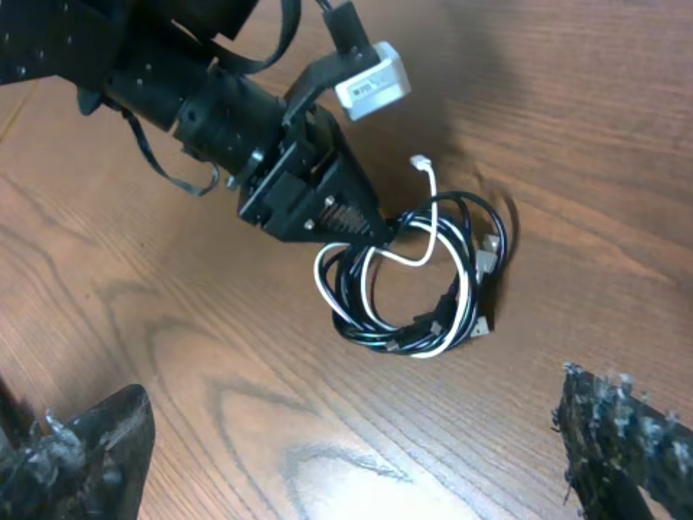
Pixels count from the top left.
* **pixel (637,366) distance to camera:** 10.4 inches
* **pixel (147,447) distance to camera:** 3.7 inches
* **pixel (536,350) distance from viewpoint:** 11.5 inches
